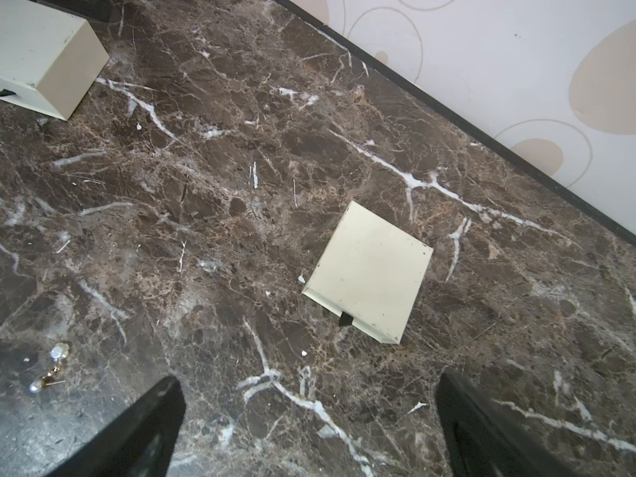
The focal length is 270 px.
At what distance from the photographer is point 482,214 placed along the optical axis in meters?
0.285

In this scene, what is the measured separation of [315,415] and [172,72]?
333mm

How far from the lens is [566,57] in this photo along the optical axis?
0.257 meters

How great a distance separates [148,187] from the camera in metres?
0.237

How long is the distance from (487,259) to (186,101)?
0.338 m

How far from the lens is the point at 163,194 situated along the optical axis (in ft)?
0.779

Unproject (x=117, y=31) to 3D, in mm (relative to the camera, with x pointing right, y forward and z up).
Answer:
(-214, 277, 207)

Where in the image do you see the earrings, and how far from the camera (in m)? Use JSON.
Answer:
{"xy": [51, 367], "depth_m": 0.189}

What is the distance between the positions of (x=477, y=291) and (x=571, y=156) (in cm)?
20.0

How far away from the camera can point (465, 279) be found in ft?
0.859

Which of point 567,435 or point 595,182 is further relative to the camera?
point 595,182

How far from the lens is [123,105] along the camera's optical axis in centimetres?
25.5

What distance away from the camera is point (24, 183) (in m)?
0.221

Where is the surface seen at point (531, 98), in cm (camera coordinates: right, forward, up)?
(23.1, 29.6, 14.2)

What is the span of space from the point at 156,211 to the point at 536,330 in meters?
0.366

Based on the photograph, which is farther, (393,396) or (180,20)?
(180,20)

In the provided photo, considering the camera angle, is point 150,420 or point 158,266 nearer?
point 150,420

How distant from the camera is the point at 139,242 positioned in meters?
0.223
